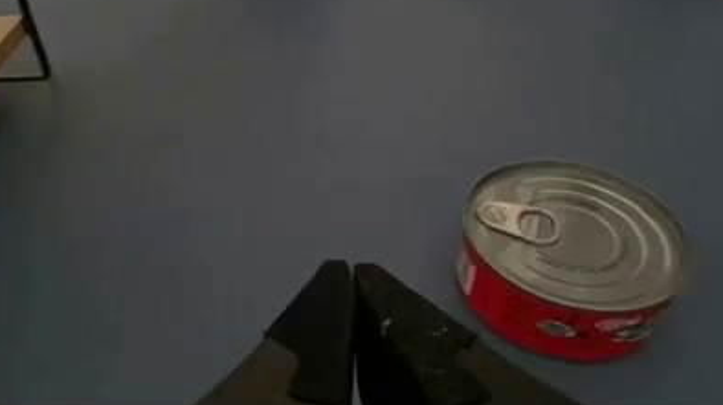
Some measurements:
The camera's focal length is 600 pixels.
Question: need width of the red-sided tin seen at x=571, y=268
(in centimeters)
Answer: 8.0 cm

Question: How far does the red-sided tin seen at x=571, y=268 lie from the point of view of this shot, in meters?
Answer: 0.224 m

